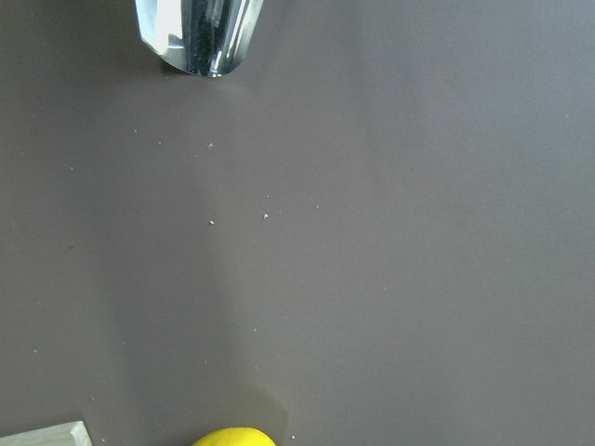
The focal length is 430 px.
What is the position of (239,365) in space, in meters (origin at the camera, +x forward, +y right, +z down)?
(0.333, -0.046, 0.112)

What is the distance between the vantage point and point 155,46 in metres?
0.276

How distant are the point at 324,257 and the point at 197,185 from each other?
4.21 inches

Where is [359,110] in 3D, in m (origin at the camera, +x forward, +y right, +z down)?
(0.300, 0.042, -0.078)

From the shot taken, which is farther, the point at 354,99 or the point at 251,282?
the point at 251,282

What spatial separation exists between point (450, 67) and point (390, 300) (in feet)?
0.562

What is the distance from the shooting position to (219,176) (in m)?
0.309

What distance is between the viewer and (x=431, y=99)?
0.299 m

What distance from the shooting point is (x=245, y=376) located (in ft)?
1.098

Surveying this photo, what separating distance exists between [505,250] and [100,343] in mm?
313

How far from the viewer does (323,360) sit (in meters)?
0.331

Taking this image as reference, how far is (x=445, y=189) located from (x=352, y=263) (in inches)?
3.37

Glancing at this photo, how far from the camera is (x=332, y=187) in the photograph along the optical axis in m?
0.309

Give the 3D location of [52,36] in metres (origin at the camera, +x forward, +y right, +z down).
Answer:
(0.296, -0.170, -0.128)

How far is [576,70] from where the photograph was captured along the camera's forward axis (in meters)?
0.294

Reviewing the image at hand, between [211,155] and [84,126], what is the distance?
9.2 centimetres

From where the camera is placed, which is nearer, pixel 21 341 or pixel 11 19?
pixel 11 19

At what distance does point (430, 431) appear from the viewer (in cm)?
34.0

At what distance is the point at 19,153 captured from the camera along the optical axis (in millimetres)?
309

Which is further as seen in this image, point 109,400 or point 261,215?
point 109,400

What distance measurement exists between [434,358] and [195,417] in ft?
0.633
